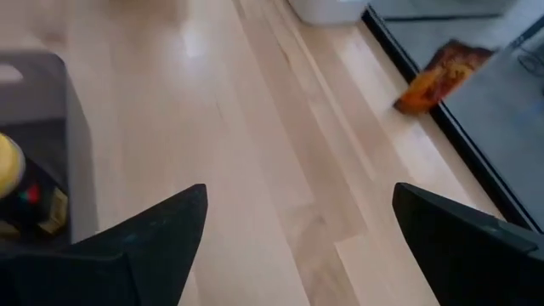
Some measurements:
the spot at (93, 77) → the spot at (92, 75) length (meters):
0.004
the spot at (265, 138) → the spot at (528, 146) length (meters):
2.229
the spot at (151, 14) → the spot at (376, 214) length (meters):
0.416
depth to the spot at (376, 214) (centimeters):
31.7
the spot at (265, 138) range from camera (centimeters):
33.7
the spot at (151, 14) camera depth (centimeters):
40.4
